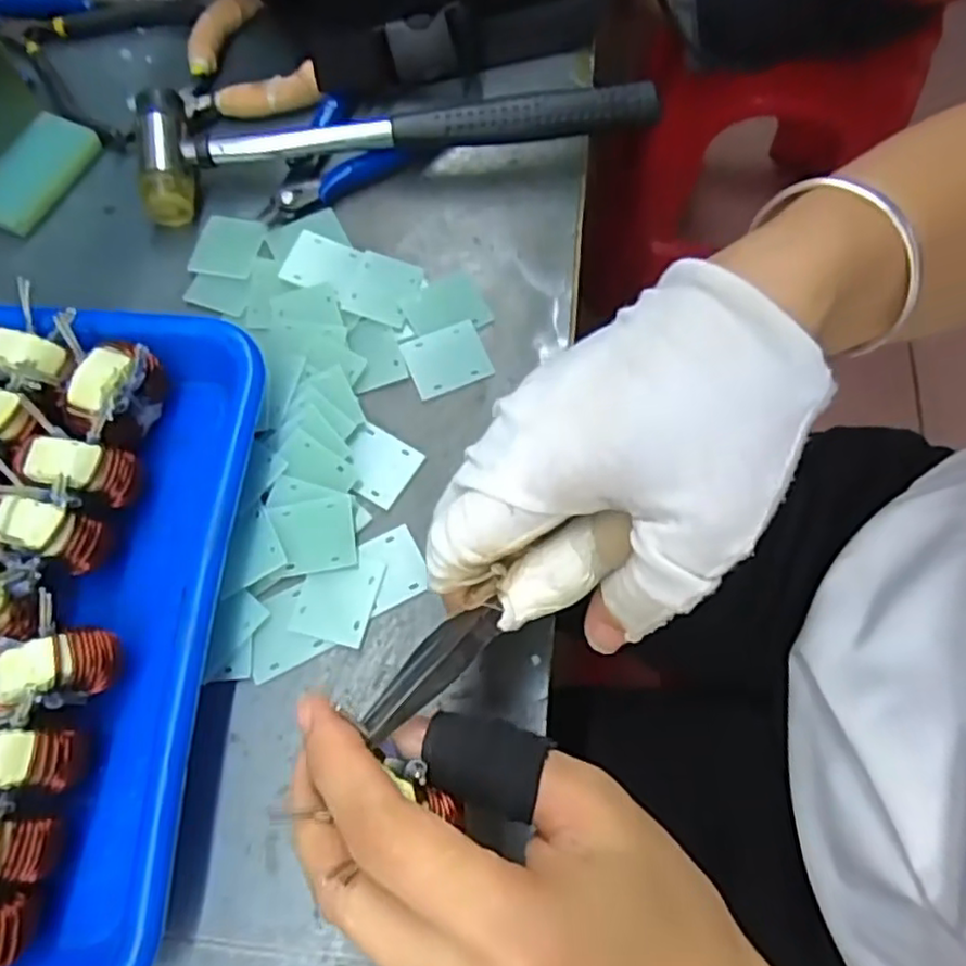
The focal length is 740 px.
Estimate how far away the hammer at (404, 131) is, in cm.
36.2
